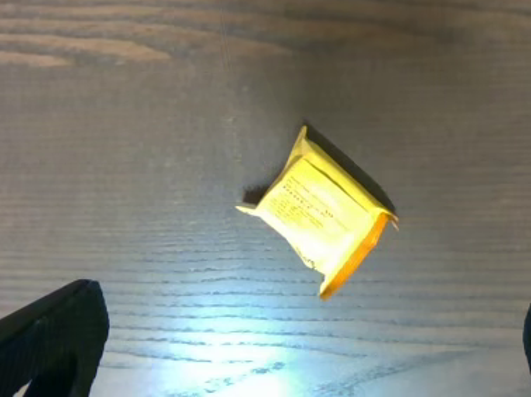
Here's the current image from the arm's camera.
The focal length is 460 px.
Operator: How far forward along the tool axis does the yellow snack packet @ (322, 213) sit relative to the gripper's fingertips in cm? Round it. Leave out the unit.
Robot: 13
Operator: does the gripper's pointing line pass within 4 cm of the yellow snack packet @ (322, 213)
Robot: no
